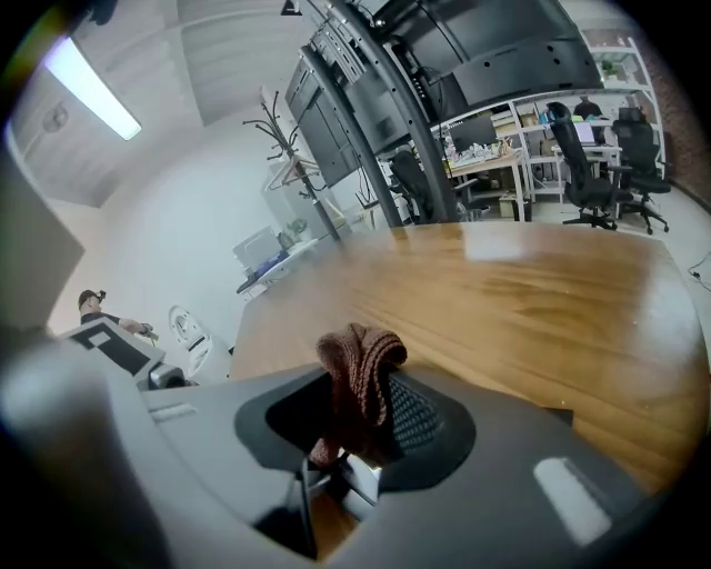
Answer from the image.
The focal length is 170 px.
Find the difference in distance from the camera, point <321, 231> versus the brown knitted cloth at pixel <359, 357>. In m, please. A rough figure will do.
Point <321, 231> sits deeper in the scene than the brown knitted cloth at pixel <359, 357>, by 1.6 m.

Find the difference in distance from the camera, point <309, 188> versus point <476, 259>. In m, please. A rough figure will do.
Point <309, 188> sits deeper in the scene than point <476, 259>, by 0.7 m.

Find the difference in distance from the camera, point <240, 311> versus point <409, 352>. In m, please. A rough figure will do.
Point <240, 311> sits deeper in the scene than point <409, 352>, by 1.9 m.

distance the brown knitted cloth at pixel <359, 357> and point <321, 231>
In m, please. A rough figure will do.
Between the brown knitted cloth at pixel <359, 357> and point <321, 231>, the distance is 1.7 m.

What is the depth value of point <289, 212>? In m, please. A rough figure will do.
Measured from the camera, point <289, 212> is 1.6 m away.

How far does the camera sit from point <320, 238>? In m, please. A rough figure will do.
The image puts point <320, 238> at a depth of 1.7 m.

